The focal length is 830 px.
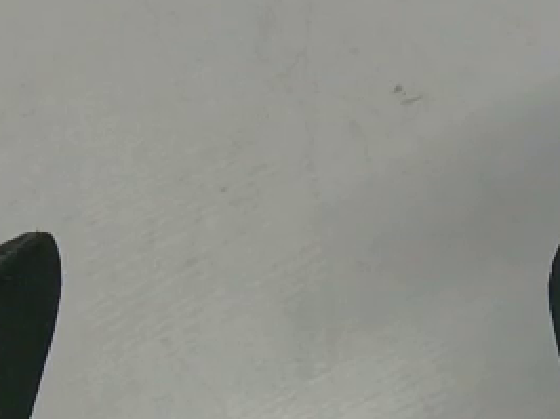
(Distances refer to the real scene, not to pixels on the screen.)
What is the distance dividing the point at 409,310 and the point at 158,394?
0.108m

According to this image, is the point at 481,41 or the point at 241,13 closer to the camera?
the point at 481,41

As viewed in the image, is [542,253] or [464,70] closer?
[542,253]

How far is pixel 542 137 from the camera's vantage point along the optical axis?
33.0 centimetres

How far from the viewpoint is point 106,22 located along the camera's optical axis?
0.414 metres

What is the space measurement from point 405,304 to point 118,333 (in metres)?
0.123

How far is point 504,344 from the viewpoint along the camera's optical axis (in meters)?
0.310

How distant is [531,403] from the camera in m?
0.301

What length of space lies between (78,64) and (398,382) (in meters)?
0.220

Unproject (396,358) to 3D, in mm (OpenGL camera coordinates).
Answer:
(45, -57, -320)

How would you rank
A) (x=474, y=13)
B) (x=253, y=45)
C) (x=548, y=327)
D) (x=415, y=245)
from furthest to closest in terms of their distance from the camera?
1. (x=253, y=45)
2. (x=474, y=13)
3. (x=415, y=245)
4. (x=548, y=327)

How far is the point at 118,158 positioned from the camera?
0.386 metres

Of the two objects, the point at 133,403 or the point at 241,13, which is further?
the point at 241,13

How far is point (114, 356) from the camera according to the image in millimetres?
356

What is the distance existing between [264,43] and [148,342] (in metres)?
0.144

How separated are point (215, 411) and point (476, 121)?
15.8 centimetres

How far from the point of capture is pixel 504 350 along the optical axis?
310 mm

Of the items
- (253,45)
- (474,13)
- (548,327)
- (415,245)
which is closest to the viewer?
(548,327)

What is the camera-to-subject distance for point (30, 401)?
14.0 centimetres

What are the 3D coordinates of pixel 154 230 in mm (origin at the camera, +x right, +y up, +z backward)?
(-55, -9, -369)

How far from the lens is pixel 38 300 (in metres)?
0.142

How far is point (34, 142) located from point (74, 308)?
3.46 inches

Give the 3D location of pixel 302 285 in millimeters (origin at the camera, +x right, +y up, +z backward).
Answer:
(9, -31, -341)
